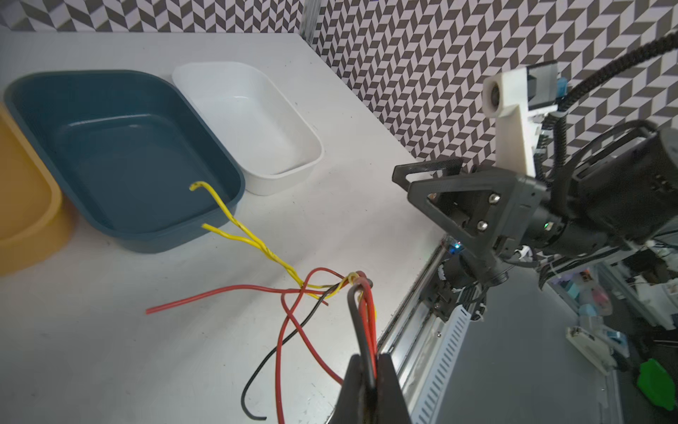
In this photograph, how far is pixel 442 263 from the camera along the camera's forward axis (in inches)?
21.74

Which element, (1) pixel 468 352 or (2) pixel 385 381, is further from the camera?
(1) pixel 468 352

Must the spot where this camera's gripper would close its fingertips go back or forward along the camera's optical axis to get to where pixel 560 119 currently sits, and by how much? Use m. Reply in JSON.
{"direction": "forward", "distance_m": 0.112}

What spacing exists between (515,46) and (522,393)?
701 millimetres

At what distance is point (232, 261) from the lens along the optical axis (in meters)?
0.36

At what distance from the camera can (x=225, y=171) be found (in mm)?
375

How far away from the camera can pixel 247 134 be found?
1.633 ft

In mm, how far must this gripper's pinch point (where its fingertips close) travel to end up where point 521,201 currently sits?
158

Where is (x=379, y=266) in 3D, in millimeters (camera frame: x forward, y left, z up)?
(490, -35, -70)

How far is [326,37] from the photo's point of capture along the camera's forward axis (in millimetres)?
770

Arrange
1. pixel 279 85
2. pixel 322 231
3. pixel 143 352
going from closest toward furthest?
1. pixel 143 352
2. pixel 322 231
3. pixel 279 85

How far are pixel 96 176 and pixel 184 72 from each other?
232 mm

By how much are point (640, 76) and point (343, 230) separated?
24.82 inches

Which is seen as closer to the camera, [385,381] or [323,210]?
[385,381]

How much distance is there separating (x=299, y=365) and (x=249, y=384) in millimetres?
65

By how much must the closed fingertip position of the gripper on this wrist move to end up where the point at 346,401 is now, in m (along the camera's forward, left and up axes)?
(-0.025, 0.004, 0.004)

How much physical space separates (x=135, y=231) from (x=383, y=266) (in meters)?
0.40

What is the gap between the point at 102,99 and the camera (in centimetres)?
35.5

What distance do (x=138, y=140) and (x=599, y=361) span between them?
1.13m

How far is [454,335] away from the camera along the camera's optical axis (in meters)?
0.48

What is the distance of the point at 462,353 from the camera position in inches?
18.58

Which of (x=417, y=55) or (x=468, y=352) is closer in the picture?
(x=468, y=352)

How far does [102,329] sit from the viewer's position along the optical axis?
0.26 m

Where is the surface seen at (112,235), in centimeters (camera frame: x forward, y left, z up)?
(25.8, 27.3, -0.5)

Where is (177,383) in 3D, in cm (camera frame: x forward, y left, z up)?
(26.8, 21.1, -16.2)

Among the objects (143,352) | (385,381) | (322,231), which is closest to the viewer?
(385,381)

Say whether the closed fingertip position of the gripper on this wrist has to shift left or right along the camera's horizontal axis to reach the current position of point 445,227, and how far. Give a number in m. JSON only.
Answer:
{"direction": "right", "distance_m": 0.069}
